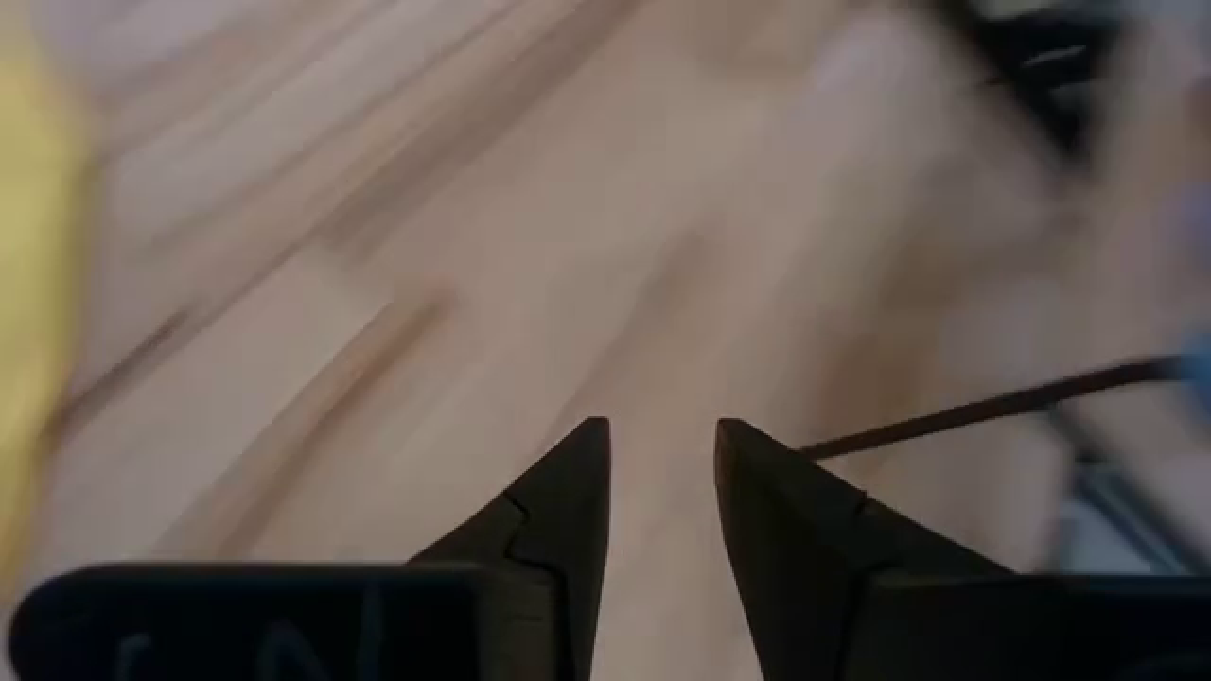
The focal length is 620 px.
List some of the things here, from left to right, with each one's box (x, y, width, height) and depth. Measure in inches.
1. yellow object: [0, 0, 85, 596], 8.5 in
2. black plastic object: [929, 0, 193, 165], 21.1 in

